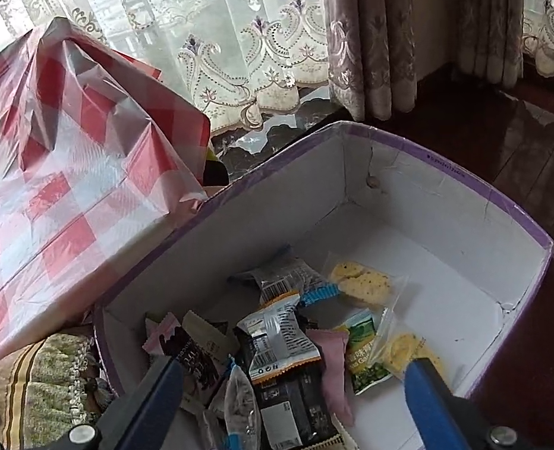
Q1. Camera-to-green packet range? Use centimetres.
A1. 30.3 centimeters

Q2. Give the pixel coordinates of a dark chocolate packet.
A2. (193, 356)

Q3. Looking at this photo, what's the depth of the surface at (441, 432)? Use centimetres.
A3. 7.4 centimeters

